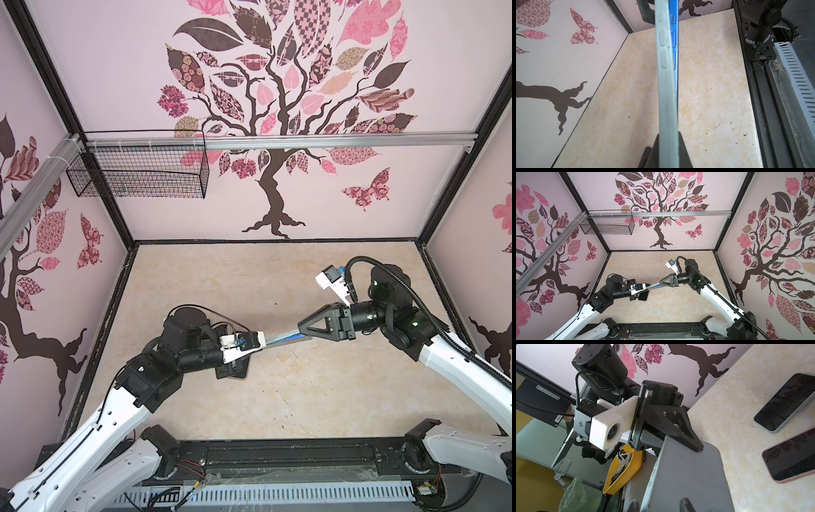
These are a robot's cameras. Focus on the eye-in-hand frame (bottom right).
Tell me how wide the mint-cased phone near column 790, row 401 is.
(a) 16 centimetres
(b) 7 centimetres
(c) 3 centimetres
b
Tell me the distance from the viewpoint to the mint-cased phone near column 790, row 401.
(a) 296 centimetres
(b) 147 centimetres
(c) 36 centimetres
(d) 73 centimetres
c
